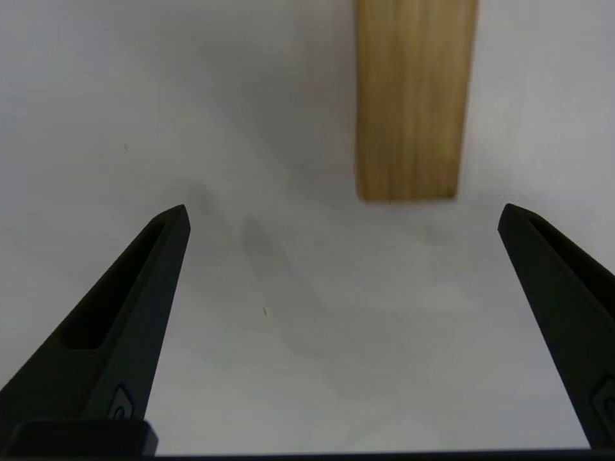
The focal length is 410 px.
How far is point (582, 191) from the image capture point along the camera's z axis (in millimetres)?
150

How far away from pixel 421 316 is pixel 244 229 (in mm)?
84

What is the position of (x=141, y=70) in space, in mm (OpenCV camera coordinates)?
(-53, -52, 134)

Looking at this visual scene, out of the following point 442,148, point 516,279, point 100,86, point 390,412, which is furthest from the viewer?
point 390,412

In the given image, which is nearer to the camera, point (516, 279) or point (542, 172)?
point (542, 172)

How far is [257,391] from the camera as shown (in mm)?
199

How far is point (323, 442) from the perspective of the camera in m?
0.215

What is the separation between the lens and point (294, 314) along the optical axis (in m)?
0.177

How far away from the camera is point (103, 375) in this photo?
0.226 feet

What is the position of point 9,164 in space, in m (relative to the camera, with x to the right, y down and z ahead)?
(-0.106, -0.023, 0.149)

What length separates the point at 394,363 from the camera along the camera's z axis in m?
0.189

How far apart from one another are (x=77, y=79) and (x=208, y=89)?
0.042 m

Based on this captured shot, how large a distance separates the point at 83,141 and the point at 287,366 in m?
0.125

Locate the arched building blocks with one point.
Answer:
(408, 96)

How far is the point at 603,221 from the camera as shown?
155mm

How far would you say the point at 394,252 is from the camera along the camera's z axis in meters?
0.163

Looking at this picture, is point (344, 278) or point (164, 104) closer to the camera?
point (164, 104)

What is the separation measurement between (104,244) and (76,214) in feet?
0.049
